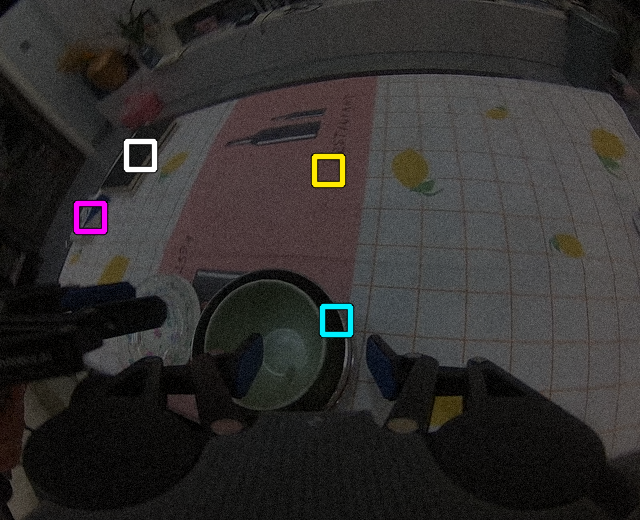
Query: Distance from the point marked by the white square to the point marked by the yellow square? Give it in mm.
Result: 457 mm.
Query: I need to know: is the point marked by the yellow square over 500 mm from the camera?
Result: Nope.
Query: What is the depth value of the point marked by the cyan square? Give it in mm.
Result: 204 mm.
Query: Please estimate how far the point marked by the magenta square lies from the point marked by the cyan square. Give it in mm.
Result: 620 mm.
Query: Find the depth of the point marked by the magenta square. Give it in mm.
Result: 520 mm.
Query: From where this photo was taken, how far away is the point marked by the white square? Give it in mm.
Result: 554 mm.
